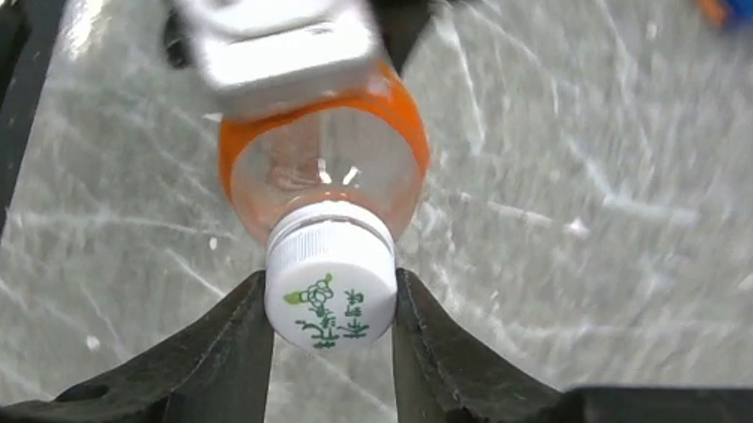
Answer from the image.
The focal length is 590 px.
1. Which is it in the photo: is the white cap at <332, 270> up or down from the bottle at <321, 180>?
Down.
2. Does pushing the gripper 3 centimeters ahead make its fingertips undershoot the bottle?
No.
